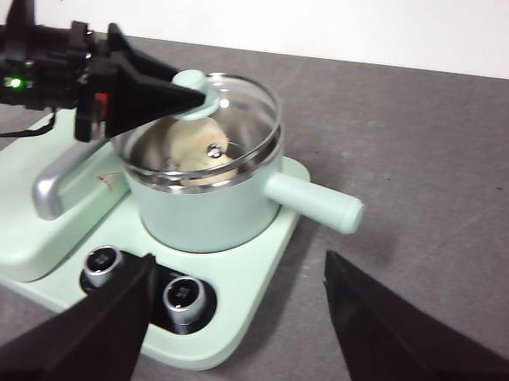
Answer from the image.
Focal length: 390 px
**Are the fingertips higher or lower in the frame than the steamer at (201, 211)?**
lower

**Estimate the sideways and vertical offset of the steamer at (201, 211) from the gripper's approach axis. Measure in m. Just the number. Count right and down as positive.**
-0.032, 0.079

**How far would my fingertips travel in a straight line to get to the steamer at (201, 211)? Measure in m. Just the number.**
0.211

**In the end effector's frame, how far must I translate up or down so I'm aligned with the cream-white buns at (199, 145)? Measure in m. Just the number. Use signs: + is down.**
0.031

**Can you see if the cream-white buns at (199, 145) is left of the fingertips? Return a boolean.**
true

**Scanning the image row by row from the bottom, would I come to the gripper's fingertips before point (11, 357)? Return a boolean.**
false

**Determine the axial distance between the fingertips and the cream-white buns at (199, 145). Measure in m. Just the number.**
0.226

